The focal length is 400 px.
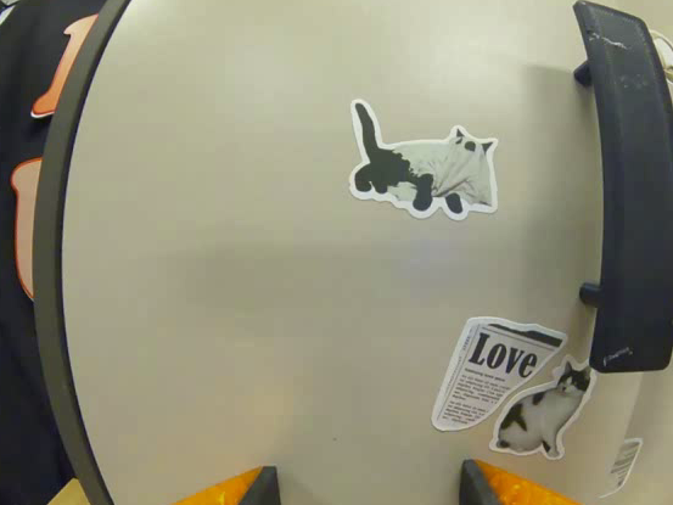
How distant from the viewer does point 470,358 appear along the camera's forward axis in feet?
0.410

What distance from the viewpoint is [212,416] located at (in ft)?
0.416

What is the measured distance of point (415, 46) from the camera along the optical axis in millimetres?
124

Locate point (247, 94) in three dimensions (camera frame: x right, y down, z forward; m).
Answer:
(-0.032, -0.064, 0.126)

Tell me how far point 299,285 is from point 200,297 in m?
0.035

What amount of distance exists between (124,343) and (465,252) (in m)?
0.129

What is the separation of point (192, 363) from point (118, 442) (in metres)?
0.061

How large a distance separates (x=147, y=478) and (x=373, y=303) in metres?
0.131

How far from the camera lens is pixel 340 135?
125mm

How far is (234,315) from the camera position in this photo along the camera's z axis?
12.6 cm

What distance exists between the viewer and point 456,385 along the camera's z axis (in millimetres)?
125

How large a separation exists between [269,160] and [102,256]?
0.074 meters

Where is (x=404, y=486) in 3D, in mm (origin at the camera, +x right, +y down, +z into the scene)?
(25, 104, 125)

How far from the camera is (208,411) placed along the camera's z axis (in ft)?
0.416

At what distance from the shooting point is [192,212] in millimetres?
127

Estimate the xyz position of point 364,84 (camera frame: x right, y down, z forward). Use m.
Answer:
(0.008, -0.067, 0.125)

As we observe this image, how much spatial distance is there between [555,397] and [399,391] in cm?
6.4

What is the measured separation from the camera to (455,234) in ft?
0.409
